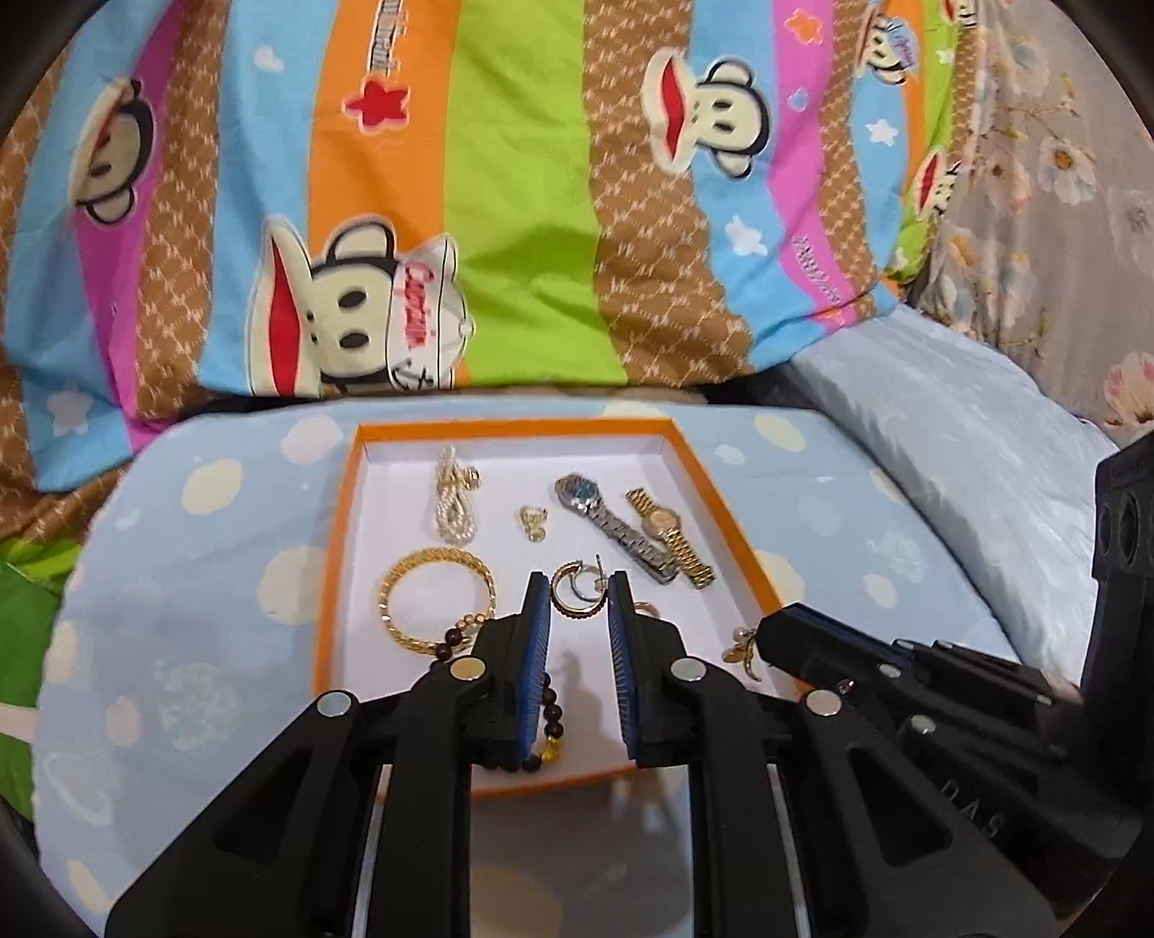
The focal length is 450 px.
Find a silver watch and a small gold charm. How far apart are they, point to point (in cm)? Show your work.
Silver watch: pixel (578, 493), depth ≈ 26.3 cm
Small gold charm: pixel (531, 516), depth ≈ 25.1 cm
Offset across the image ≈ 3.0 cm
Depth offset = 26.3 - 25.1 = 1.2 cm
Straight-line distance = √(offset across the image² + depth offset²) = √(3.0² + 1.2²) = 3.2 cm
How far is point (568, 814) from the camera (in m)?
0.136
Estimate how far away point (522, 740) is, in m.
0.068
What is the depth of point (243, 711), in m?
0.135
